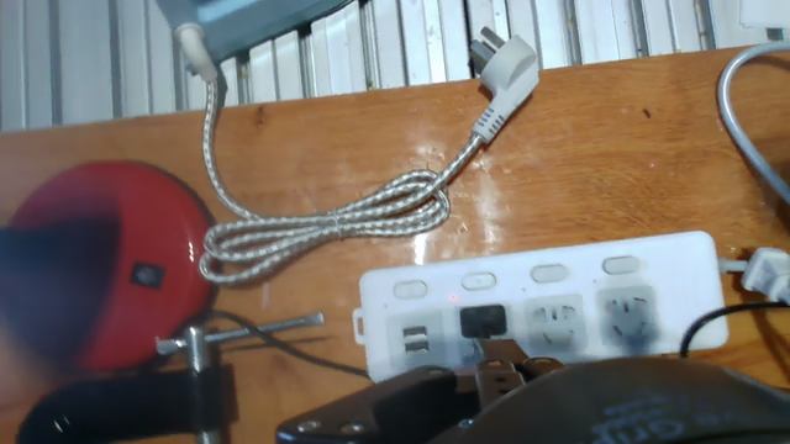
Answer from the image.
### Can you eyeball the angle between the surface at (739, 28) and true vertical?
90 degrees

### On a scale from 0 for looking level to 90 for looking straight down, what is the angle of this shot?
82 degrees

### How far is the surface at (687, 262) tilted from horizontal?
3 degrees

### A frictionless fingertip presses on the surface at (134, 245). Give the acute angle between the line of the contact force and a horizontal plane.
89 degrees

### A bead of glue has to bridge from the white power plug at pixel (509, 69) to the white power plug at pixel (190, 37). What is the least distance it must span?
16.3 centimetres

